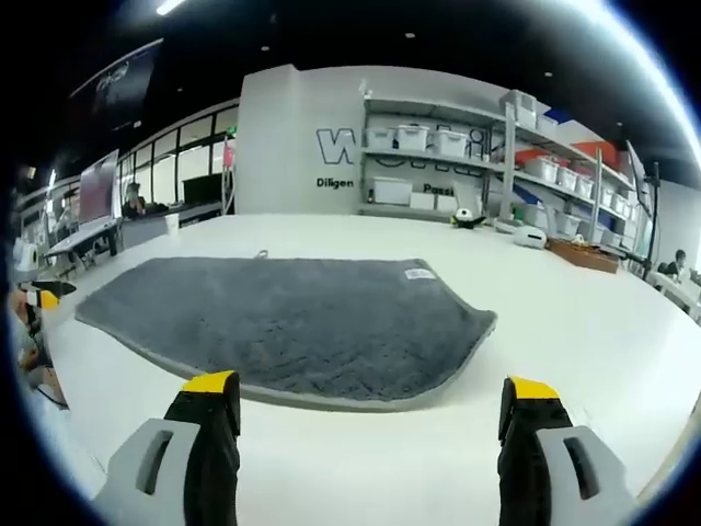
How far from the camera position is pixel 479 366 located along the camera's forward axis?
0.661 feet

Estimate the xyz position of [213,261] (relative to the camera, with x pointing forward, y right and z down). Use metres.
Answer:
(0.431, -0.331, -0.026)

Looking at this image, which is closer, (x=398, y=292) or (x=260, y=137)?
(x=398, y=292)

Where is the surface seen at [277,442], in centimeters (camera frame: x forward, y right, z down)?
(12.2, -6.0, 11.8)

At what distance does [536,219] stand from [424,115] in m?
1.750

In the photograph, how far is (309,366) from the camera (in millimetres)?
189

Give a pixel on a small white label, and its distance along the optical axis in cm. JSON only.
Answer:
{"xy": [420, 274], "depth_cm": 41.2}

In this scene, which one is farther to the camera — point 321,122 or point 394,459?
point 321,122

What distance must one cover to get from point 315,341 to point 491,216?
9.641 ft

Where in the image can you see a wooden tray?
(584, 254)

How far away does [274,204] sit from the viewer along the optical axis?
270.9 cm

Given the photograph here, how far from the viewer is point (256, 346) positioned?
0.207 metres

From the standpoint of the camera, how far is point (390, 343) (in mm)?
230

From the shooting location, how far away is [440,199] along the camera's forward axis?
224.2 centimetres

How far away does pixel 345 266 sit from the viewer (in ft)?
1.410

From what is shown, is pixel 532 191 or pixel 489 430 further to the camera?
pixel 532 191

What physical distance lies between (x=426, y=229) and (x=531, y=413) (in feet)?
2.848

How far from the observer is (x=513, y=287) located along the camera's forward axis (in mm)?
388

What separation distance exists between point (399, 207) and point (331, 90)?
1.767 metres
